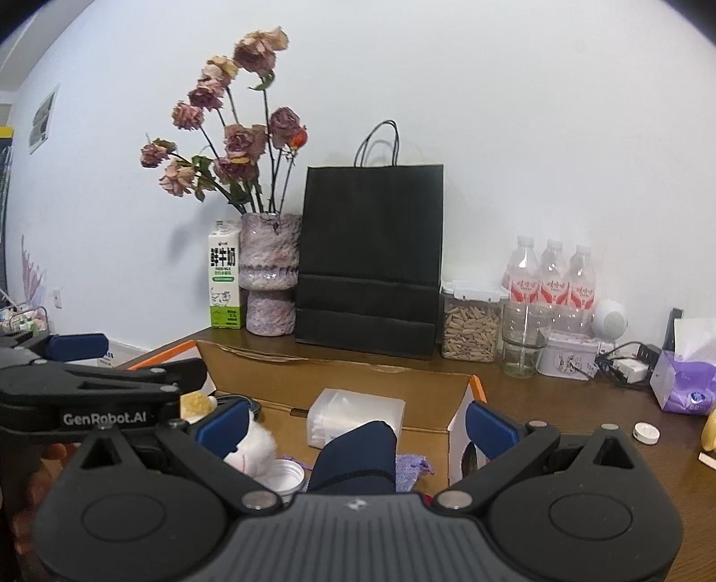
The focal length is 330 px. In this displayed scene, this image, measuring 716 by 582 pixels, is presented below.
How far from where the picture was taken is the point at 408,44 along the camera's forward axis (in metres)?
0.53

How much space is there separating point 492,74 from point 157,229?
949mm

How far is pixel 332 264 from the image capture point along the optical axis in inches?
22.88

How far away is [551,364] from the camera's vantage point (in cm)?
48.9

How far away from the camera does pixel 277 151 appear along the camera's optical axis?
0.52m

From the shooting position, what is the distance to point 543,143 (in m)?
0.52

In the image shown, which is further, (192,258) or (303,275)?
(192,258)

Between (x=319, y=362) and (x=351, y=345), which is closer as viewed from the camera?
(x=319, y=362)

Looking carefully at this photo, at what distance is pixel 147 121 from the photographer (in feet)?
2.44

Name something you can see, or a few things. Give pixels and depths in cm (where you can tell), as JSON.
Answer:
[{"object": "small white open jar", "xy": [284, 472], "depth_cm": 24.2}, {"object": "dark blue cloth roll", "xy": [358, 457], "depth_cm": 21.4}, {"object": "white round cap", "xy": [645, 432]}, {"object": "lilac pouch", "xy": [410, 466], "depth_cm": 22.3}]

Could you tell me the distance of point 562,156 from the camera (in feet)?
1.67

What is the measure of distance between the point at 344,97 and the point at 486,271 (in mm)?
477

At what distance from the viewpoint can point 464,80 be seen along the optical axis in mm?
523

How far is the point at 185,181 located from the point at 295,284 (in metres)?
0.30

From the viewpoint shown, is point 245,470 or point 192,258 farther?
point 192,258

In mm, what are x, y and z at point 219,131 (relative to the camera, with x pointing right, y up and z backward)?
(-355, 488, -692)

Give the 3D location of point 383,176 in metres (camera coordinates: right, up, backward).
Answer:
(0.042, 0.248, -0.523)

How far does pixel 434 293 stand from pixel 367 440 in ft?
1.16
